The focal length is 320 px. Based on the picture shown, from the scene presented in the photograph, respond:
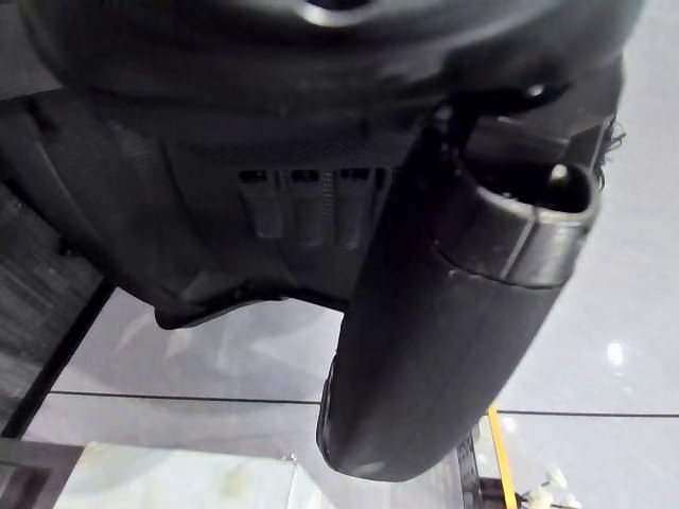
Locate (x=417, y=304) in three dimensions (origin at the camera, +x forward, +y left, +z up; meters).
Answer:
(0.050, -0.010, -0.006)

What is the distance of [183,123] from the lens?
2.65 inches

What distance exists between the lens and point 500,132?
0.04m

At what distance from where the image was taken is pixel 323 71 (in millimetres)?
48

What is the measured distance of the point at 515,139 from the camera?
43 millimetres

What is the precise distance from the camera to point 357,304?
6.4 cm

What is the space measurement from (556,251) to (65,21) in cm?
8.0

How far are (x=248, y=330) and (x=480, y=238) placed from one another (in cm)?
79.8

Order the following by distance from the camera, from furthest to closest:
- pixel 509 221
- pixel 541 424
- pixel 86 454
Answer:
1. pixel 541 424
2. pixel 86 454
3. pixel 509 221

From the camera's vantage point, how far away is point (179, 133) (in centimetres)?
7.1

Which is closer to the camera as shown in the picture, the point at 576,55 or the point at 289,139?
the point at 576,55

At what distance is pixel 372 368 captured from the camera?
0.06 meters

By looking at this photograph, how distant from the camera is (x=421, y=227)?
4.6 centimetres

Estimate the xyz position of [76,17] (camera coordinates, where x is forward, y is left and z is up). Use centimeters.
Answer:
(4.8, 4.3, 3.9)

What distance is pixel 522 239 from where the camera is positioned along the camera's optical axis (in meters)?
0.04

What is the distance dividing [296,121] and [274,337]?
76.1 centimetres

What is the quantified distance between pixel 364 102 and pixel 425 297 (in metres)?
0.03

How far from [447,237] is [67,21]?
67 millimetres

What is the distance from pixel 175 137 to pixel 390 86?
0.05m

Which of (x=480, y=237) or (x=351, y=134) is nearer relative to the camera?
(x=480, y=237)

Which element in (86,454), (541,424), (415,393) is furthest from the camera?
(541,424)

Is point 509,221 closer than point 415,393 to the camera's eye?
Yes

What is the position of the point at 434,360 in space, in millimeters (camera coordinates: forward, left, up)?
(54, -13, -15)
